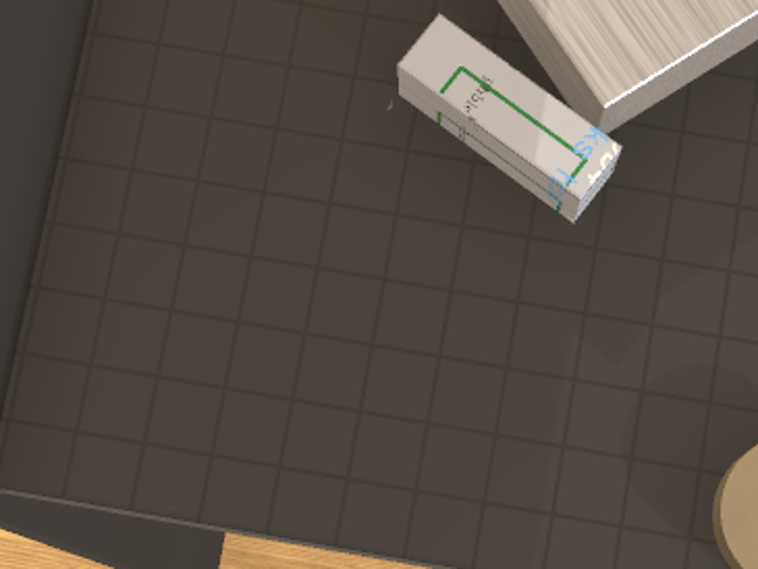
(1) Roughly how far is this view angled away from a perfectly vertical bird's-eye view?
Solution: About 13 deg.
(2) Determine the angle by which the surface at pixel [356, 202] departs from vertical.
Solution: About 90 deg.
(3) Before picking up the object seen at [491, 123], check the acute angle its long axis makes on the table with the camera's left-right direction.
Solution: About 38 deg.
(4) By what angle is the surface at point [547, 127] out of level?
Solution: About 0 deg.
